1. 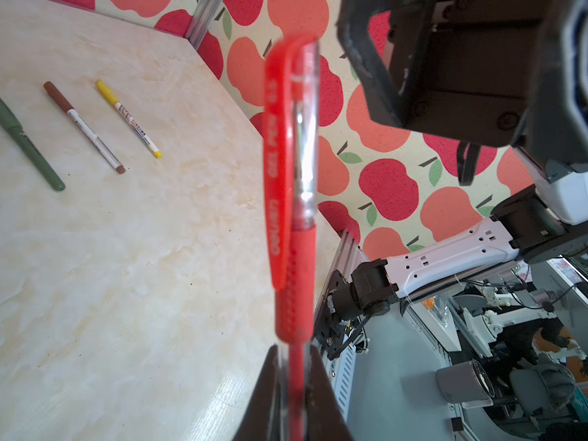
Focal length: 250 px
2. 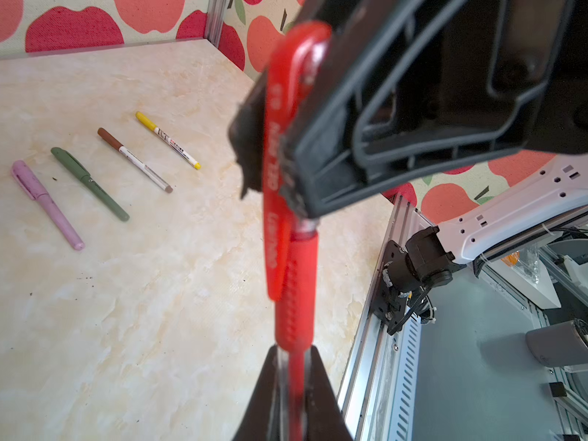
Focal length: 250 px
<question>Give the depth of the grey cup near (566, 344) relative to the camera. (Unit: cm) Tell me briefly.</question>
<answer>I'd say 57.6 centimetres.</answer>
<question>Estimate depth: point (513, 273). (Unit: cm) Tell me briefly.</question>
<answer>Around 74.8 centimetres.</answer>
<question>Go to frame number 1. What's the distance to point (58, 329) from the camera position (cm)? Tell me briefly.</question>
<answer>Around 23.2 centimetres.</answer>
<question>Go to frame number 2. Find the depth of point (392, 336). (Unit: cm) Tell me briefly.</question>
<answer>Maybe 45.8 centimetres.</answer>
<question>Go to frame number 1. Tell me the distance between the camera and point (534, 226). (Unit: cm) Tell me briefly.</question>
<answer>The camera is 38.1 centimetres from point (534, 226).</answer>
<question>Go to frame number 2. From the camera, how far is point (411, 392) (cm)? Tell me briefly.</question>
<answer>That's 41.7 centimetres.</answer>
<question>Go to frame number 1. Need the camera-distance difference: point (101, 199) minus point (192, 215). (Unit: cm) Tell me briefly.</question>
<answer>Something like -8.9 centimetres.</answer>
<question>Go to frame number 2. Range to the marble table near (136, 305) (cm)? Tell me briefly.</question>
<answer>Roughly 30.1 centimetres.</answer>
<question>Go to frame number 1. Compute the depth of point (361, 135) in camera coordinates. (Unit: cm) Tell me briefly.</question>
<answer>It's 69.3 centimetres away.</answer>
